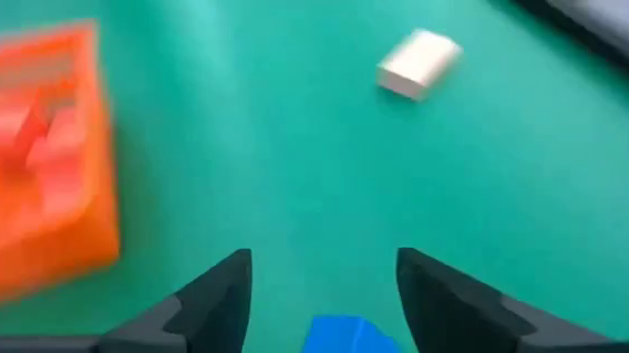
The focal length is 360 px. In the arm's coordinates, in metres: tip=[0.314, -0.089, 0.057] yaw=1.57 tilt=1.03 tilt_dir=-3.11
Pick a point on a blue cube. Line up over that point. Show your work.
Blue cube: pixel (337, 343)
Going straight down, the gripper lands at: (318, 326)
Offset right in the picture ≈ 0.007 m
Offset up in the picture ≈ -0.008 m
Picture right, in the arm's axes = (cos(yaw), sin(yaw)) = (cos(1.57), sin(1.57)) = (0.001, 1.000)
Picture up, in the arm's axes = (-sin(yaw), cos(yaw)) = (-1.000, 0.001)
Move = offset right × picture right + offset up × picture up = 0.007 × (0.001, 1.000) + (-0.008) × (-1.000, 0.001) = (0.008, 0.007) m
Target = tip + move = (0.314, -0.089) + (0.008, 0.007) = (0.322, -0.082) m
Distance to move = √(0.008² + 0.007²) = 0.011 m
Lined up before moving (within 0.02 m)? 0.011 < 0.02, so yes
